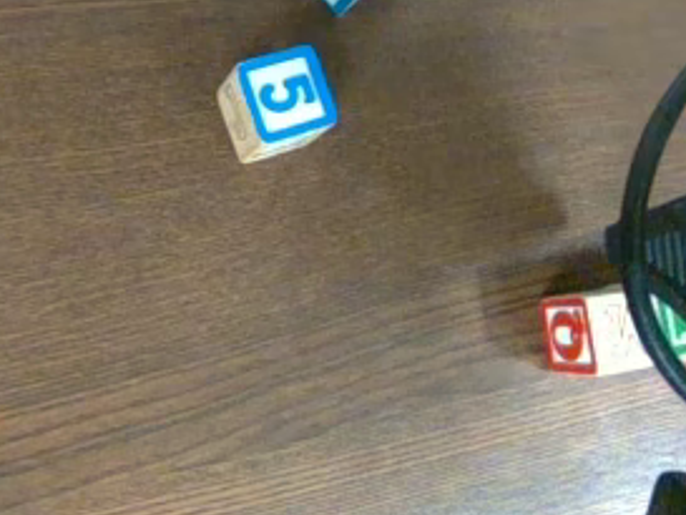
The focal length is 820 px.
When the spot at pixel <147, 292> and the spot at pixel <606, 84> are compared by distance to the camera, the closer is the spot at pixel <147, 292>.
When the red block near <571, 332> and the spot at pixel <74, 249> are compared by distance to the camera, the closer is the spot at pixel <74, 249>.
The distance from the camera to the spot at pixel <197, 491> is 29 centimeters.
